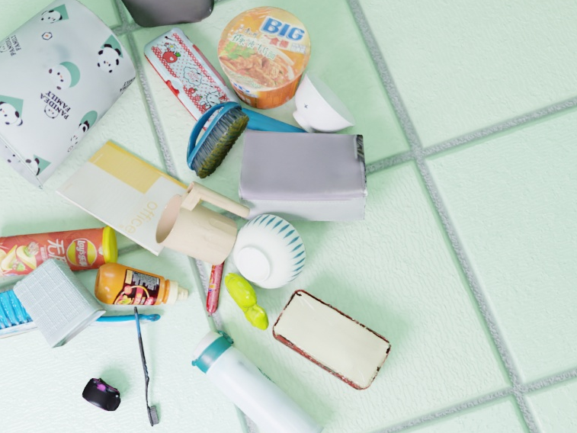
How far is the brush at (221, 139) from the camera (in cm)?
115.3
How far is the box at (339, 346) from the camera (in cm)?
106.3
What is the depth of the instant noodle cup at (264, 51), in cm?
117.3
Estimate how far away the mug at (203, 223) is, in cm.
108.5
